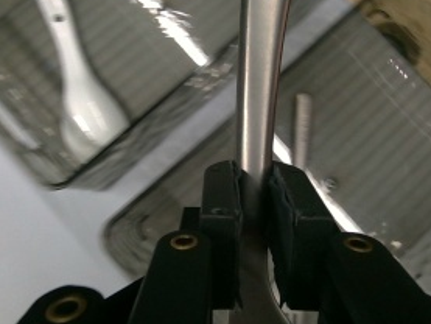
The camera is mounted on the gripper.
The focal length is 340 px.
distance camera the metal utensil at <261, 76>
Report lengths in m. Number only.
0.080
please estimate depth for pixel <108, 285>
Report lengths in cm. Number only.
23.1
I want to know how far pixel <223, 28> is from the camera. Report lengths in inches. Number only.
10.1
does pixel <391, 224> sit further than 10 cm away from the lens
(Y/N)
Y
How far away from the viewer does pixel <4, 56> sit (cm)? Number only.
24.8
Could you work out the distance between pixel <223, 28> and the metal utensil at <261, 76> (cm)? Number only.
19.4
